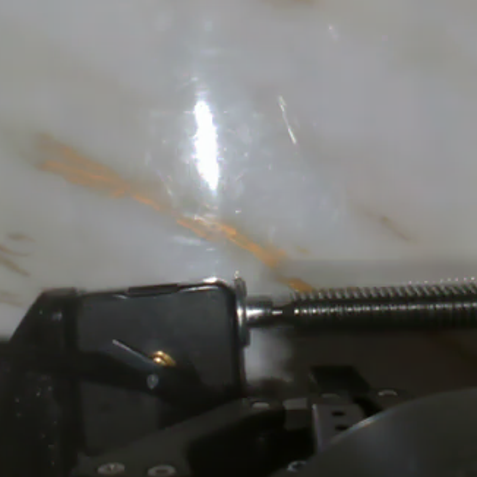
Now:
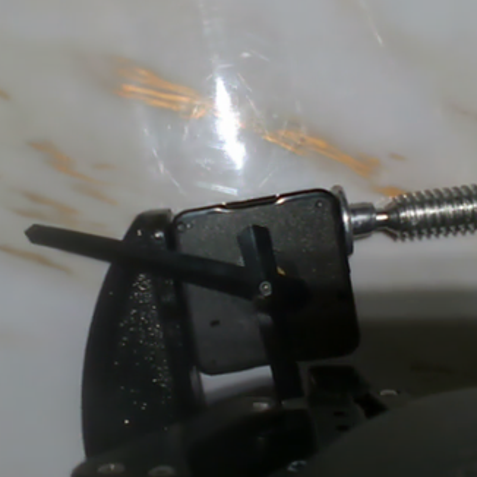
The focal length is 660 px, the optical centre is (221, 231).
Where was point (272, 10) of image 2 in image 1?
[193, 102]
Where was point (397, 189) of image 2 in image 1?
[299, 281]
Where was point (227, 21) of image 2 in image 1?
[149, 108]
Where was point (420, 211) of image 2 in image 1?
[313, 309]
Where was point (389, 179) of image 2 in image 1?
[293, 269]
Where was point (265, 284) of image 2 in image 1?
[152, 377]
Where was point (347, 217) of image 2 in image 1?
[242, 311]
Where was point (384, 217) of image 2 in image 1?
[279, 312]
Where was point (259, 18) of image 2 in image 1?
[180, 107]
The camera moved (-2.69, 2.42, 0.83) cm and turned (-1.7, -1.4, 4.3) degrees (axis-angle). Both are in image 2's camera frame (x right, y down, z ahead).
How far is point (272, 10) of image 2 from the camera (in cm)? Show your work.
In image 1: (193, 102)
Lens distortion: small
With the camera's turn undone = (193, 102) rotated by (1.7, 1.4, -4.3) degrees = (199, 84)
Shift in y = 84 - 10 = 74 px
Pixels from centre = 84 - 231 = -147 px
Depth = (focal length × move down - pixels from centre × move ahead) / shift = (660 × 2.42 - (-147) × 0.83) / 74 = (1597.2 - (-122.01)) / 74 = 1719.21 / 74 = 23.2 cm
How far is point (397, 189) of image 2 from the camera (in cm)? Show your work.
In image 1: (299, 281)
Lens distortion: small
With the camera's turn undone = (299, 281) rotated by (1.7, 1.4, -4.3) degrees = (318, 255)
Shift in x = 318 - 397 = -79 px
Pixels from centre = 318 - 221 = 97 px
Depth = (focal length × move right - pixels from centre × move ahead) / shift = (660 × (-2.69) - 97 × 0.83) / (-79) = (-1775.4 - 80.51) / (-79) = -1855.91 / (-79) = 23.5 cm
